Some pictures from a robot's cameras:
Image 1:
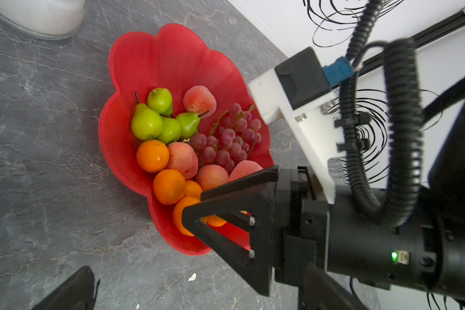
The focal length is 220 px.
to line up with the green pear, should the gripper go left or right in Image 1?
left

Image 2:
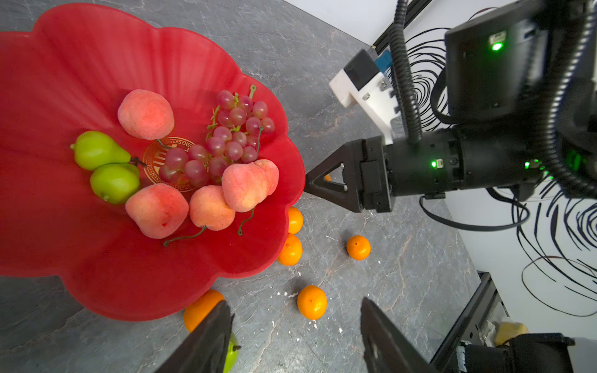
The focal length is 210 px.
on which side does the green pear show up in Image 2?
left

